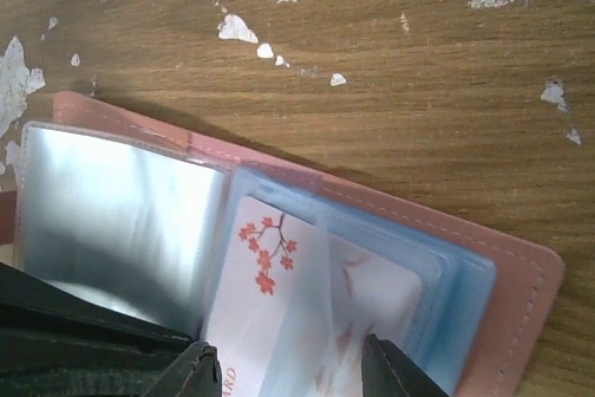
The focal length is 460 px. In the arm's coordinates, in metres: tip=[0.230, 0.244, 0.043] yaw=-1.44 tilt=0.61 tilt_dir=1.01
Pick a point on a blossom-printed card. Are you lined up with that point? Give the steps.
Blossom-printed card: at (268, 266)
Spot straight below the gripper: (330, 336)
Offset right in the image ≈ -0.018 m
Offset up in the image ≈ 0.015 m
Image right, in the arm's axes = (cos(yaw), sin(yaw)) = (cos(-1.44), sin(-1.44)) = (0.130, -0.991)
Image up, in the arm's axes = (-sin(yaw), cos(yaw)) = (0.991, 0.130)
Move = offset right × image right + offset up × image up = -0.018 × (0.130, -0.991) + 0.015 × (0.991, 0.130) = (0.013, 0.020) m
New position = tip + move = (0.230, 0.244) + (0.013, 0.020) = (0.243, 0.264) m
Length of the move = √(0.013² + 0.020²) = 0.024 m
Lined up (within 0.02 m)? 0.024 ≥ 0.02, so no
